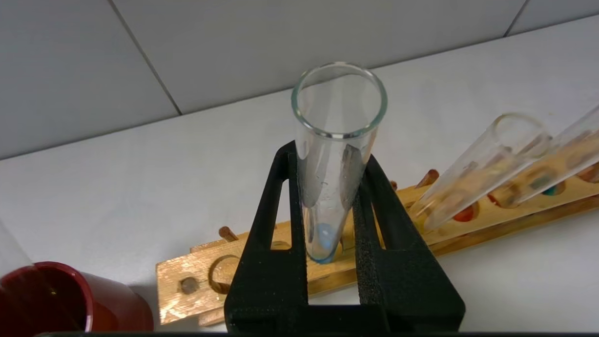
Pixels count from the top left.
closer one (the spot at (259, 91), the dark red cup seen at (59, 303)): The dark red cup seen at (59, 303)
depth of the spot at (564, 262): 0.27 metres
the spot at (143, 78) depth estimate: 0.30 metres
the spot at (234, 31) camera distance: 0.28 metres
